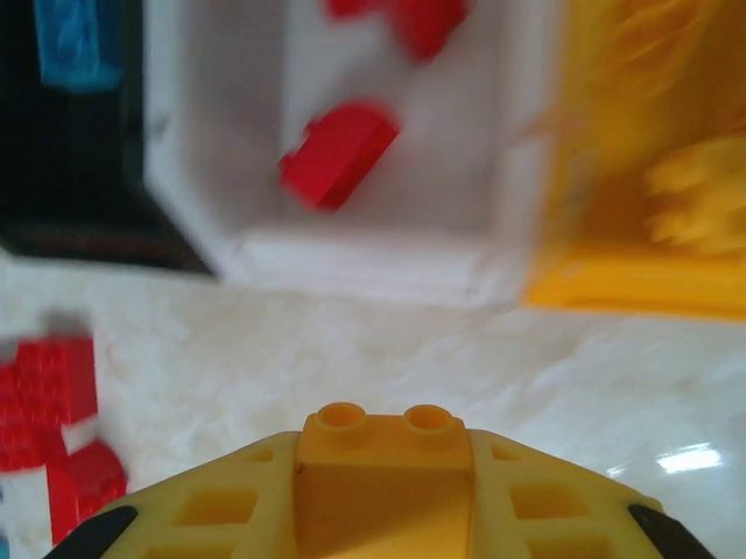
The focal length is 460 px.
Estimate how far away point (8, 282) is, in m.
0.269
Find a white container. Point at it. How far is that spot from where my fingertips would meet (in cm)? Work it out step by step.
Where the fingertips would meet: at (376, 457), depth ≈ 9.3 cm
White container: at (436, 227), depth ≈ 20.5 cm
Forward = object depth - fingertip depth = 20.5 - 9.3 = 11.2 cm
Right of the fingertips ≈ 2.8 cm
Down from the fingertips ≈ -6.1 cm
Straight-line distance = sqrt(forward^2 + right^2 + down^2) = sqrt(11.2^2 + 2.8^2 + (-6.1)^2) = 13.1 cm
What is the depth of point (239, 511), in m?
0.072
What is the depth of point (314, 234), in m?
0.175
